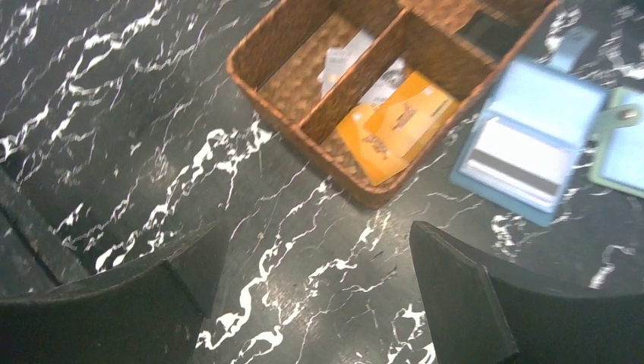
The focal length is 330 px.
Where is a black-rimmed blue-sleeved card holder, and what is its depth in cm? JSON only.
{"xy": [533, 129], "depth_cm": 33.0}
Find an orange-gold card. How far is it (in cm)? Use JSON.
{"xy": [405, 123], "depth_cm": 34.5}
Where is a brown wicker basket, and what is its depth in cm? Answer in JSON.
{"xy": [276, 60], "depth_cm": 35.6}
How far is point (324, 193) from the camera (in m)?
0.346
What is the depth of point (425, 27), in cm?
29.5
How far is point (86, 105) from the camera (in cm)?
39.5
